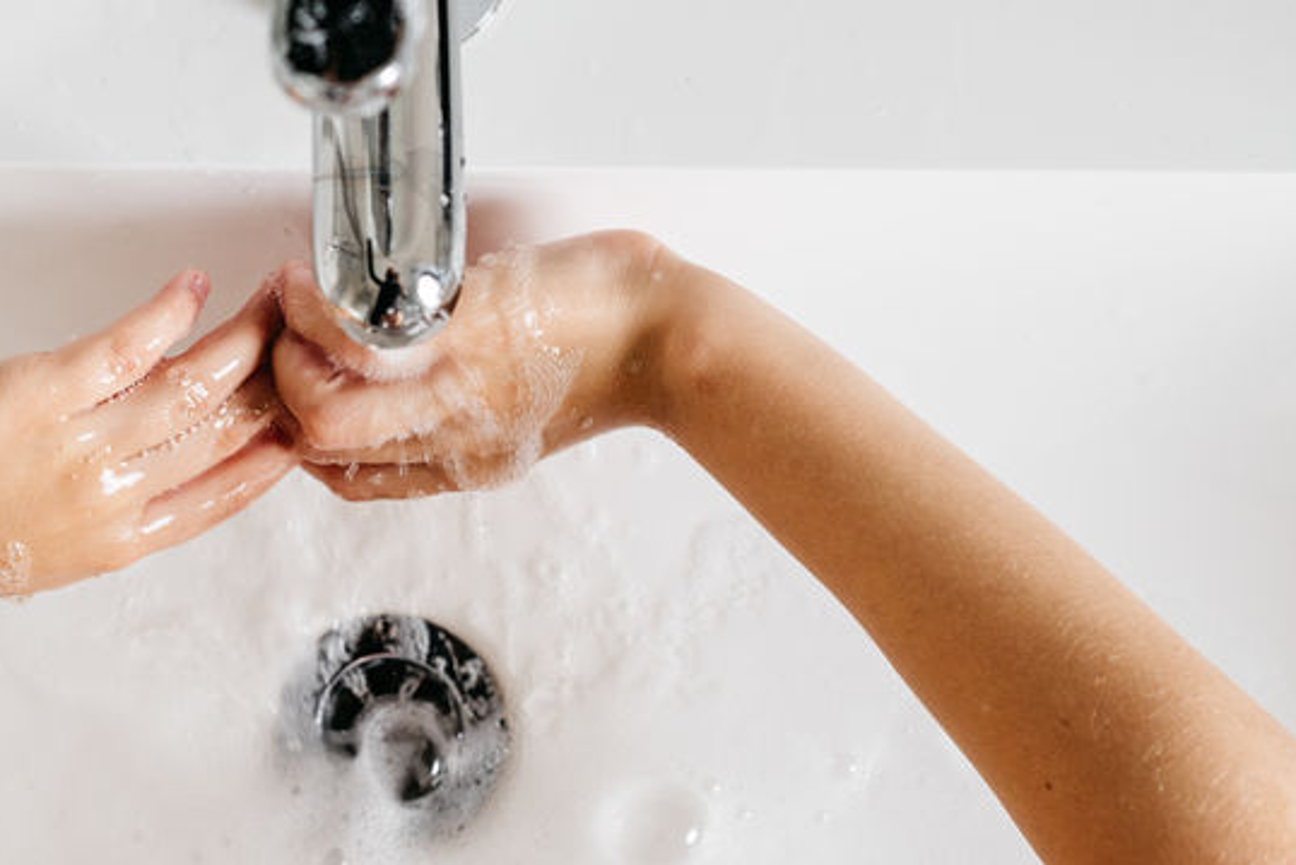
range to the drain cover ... 23.8 inches
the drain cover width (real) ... 2.5 inches
